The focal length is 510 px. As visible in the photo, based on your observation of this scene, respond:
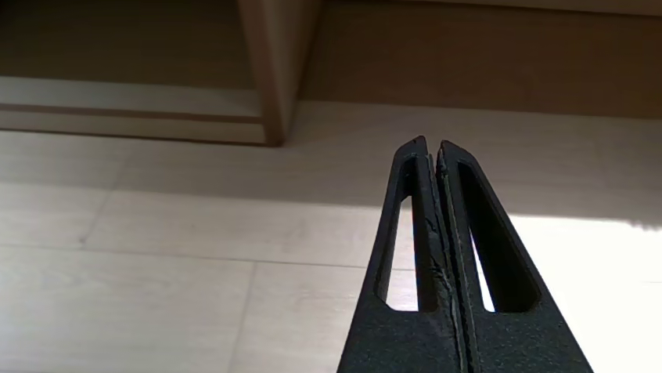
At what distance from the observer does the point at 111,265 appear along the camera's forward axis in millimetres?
859

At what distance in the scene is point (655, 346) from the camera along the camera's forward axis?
0.705 meters

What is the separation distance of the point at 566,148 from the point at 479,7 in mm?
496

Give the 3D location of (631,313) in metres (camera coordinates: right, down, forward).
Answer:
(0.469, 0.199, 0.738)

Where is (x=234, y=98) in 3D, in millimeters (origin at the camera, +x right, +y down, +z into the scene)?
(-177, -166, 978)

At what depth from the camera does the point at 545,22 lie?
119.9cm

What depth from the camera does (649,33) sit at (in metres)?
1.153

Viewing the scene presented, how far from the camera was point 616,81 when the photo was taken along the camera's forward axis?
1058 mm

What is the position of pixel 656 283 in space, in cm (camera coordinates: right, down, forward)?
(53.0, 15.8, 76.5)

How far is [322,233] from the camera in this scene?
2.855ft

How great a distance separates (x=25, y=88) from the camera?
3.364 feet

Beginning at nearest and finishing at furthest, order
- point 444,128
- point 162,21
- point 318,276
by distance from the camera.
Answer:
point 318,276 < point 444,128 < point 162,21

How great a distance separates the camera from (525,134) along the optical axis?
3.207 feet

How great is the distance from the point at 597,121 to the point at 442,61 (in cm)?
36.2

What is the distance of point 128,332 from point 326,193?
37.6cm

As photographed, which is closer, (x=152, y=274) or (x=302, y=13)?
(x=152, y=274)

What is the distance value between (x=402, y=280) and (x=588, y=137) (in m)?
0.518

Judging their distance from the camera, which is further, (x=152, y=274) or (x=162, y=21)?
(x=162, y=21)

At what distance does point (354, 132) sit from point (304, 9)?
288mm

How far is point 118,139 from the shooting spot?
40.75 inches

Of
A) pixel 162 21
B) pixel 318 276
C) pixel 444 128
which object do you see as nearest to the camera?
pixel 318 276

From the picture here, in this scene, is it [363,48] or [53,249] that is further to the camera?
[363,48]

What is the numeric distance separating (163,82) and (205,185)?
229 millimetres
